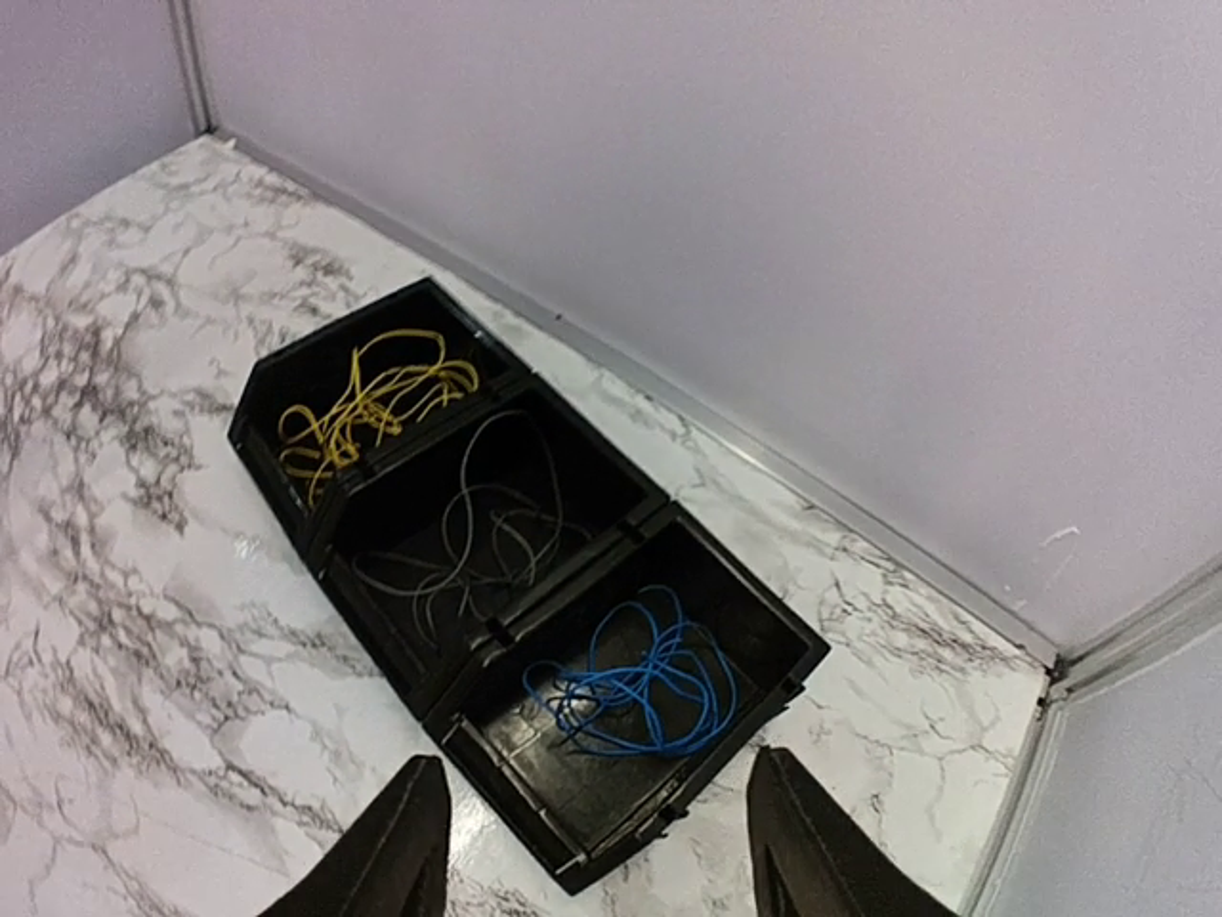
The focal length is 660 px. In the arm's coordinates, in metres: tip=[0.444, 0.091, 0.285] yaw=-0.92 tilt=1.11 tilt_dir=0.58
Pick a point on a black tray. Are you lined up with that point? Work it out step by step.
Black tray: pixel (583, 810)
Where the gripper would land if it went straight down: (533, 854)
Offset right in the picture ≈ 0.029 m
Offset up in the picture ≈ 0.027 m
Picture right, in the arm's axes = (cos(yaw), sin(yaw)) = (cos(-0.92), sin(-0.92)) = (0.606, -0.796)
Picture up, in the arm's axes = (-sin(yaw), cos(yaw)) = (0.796, 0.606)
Move = offset right · picture right + offset up · picture up = 0.029 · (0.606, -0.796) + 0.027 · (0.796, 0.606) = (0.039, -0.007) m
Target = tip + move = (0.444, 0.091) + (0.039, -0.007) = (0.483, 0.084) m
Length of the move = √(0.039² + (-0.007)²) = 0.040 m
Lined up (within 0.02 m)? 0.040 ≥ 0.02, so no
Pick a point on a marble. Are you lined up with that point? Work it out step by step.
Marble: pixel (201, 725)
Where the gripper would land if it went straight down: (533, 854)
Offset right in the picture ≈ -0.200 m
Offset up in the picture ≈ 0.054 m
Picture right, in the arm's axes = (cos(yaw), sin(yaw)) = (cos(-0.92), sin(-0.92)) = (0.606, -0.796)
Picture up, in the arm's axes = (-sin(yaw), cos(yaw)) = (0.796, 0.606)
Move = offset right · picture right + offset up · picture up = -0.200 · (0.606, -0.796) + 0.054 · (0.796, 0.606) = (-0.078, 0.192) m
Target = tip + move = (0.444, 0.091) + (-0.078, 0.192) = (0.366, 0.283) m
Length of the move = √((-0.078)² + 0.192²) = 0.207 m
Lined up (within 0.02 m)? 0.207 ≥ 0.02, so no
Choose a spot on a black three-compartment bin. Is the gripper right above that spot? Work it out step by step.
Black three-compartment bin: pixel (482, 543)
Where the gripper would land if it went straight down: (533, 854)
Offset right in the picture ≈ -0.036 m
Offset up in the picture ≈ 0.192 m
Picture right, in the arm's axes = (cos(yaw), sin(yaw)) = (cos(-0.92), sin(-0.92)) = (0.606, -0.796)
Picture up, in the arm's axes = (-sin(yaw), cos(yaw)) = (0.796, 0.606)
Move = offset right · picture right + offset up · picture up = -0.036 · (0.606, -0.796) + 0.192 · (0.796, 0.606) = (0.131, 0.145) m
Target = tip + move = (0.444, 0.091) + (0.131, 0.145) = (0.575, 0.236) m
Length of the move = √(0.131² + 0.145²) = 0.195 m
Lined up (within 0.02 m)? 0.195 ≥ 0.02, so no
